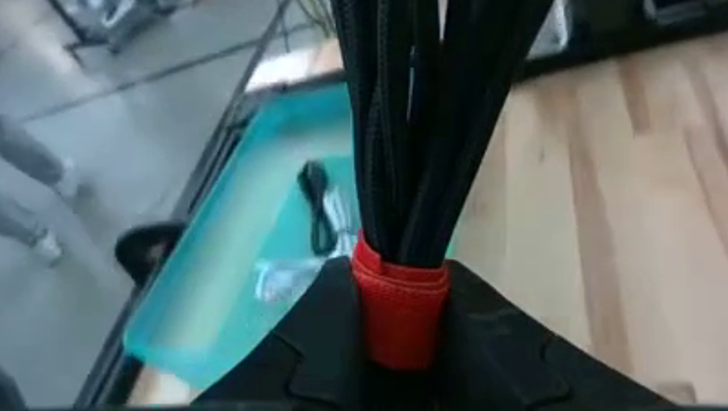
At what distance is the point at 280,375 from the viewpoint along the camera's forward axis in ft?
0.21

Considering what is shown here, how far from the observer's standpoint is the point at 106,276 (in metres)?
2.26

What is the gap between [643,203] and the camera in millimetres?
368

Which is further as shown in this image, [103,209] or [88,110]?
[88,110]

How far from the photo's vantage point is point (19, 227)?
7.679 ft

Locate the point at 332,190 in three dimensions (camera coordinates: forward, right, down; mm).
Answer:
(487, -26, -12)

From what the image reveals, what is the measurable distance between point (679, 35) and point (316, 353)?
1.570ft

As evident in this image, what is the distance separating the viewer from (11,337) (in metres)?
2.23

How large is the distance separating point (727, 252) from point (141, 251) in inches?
17.10

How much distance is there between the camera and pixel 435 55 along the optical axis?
0.08 meters

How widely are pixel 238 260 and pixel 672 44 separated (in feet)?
1.24

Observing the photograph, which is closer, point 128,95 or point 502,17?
point 502,17

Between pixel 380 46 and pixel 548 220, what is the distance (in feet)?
1.08

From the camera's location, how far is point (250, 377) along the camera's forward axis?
6.4cm

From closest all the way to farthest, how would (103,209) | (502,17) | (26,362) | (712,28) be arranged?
(502,17) < (712,28) < (26,362) < (103,209)

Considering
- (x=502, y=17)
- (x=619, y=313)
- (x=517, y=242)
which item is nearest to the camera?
(x=502, y=17)

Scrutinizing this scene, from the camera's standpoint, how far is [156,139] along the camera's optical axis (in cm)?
291.1

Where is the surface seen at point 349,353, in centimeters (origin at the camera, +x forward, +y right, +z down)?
(7.1, -0.2, 1.7)

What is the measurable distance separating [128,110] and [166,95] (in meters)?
0.26

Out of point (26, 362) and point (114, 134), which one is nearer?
point (26, 362)

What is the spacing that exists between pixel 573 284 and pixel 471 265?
0.07m

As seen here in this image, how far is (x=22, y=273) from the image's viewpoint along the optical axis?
254.6 centimetres

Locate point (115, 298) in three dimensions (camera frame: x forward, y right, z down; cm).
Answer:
(214.8, -91.5, 34.2)
